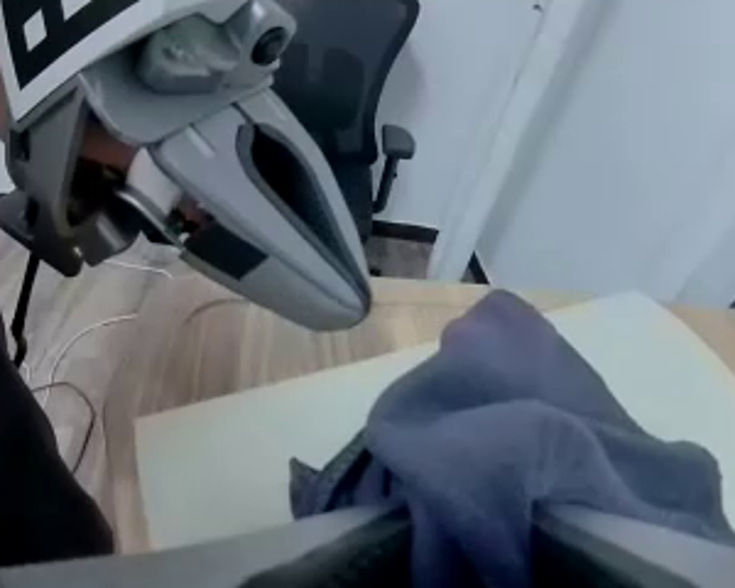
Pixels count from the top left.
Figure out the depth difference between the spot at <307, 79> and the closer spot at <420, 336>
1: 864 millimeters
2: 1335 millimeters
1
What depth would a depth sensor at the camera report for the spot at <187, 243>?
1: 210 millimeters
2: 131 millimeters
2
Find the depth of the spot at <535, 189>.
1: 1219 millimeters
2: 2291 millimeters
1
